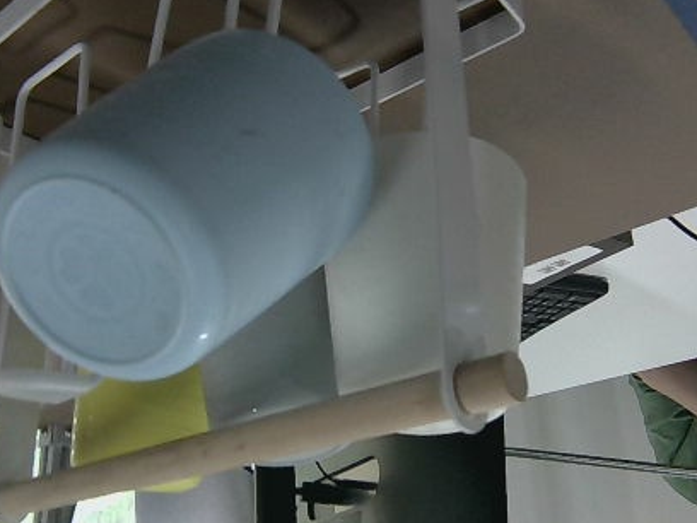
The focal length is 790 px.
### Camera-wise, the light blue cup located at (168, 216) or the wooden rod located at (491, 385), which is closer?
Between the light blue cup located at (168, 216) and the wooden rod located at (491, 385), the one more in the foreground is the light blue cup.

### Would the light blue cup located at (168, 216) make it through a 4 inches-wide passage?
yes

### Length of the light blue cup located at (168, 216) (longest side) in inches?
Measured end to end, the light blue cup located at (168, 216) is approximately 3.9 inches.

